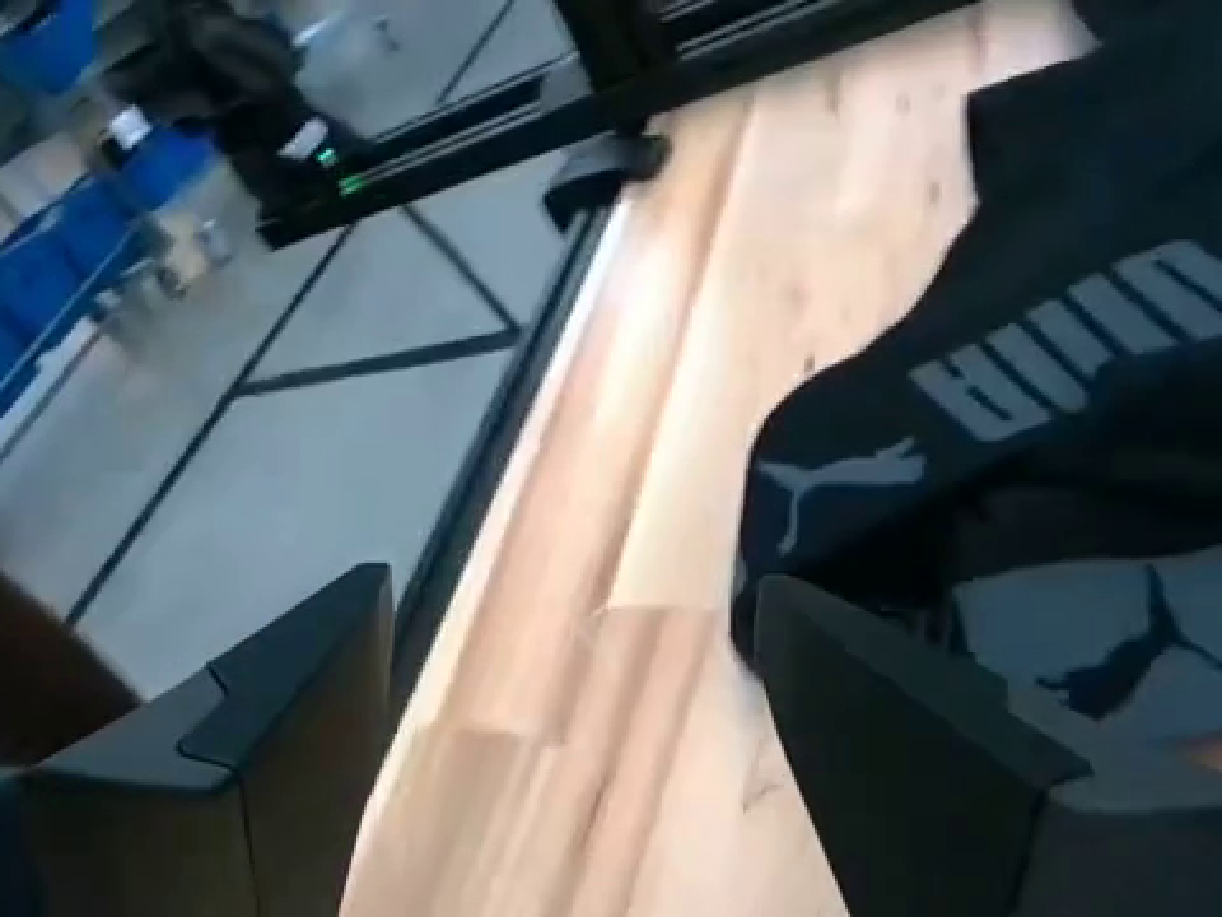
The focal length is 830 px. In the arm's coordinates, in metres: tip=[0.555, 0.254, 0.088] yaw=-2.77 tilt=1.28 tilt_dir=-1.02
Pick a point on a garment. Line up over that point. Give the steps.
Garment: at (1034, 475)
Where the gripper would land: (786, 857)
Error right in the picture: about 0.067 m
Error up in the picture: about 0.040 m
Picture right, in the arm's axes = (cos(yaw), sin(yaw)) = (cos(-2.77), sin(-2.77)) = (-0.932, -0.363)
Picture up, in the arm's axes = (-sin(yaw), cos(yaw)) = (0.363, -0.932)
Move = error right * picture right + error up * picture up = 0.067 * (-0.932, -0.363) + 0.040 * (0.363, -0.932) = (-0.048, -0.062) m
Goal = tip + move = (0.555, 0.254) + (-0.048, -0.062) = (0.507, 0.192) m
Length of the move = sqrt((-0.048)^2 + (-0.062)^2) = 0.078 m
Lined up before the move (within 0.02 m)? 0.078 >= 0.02, so no
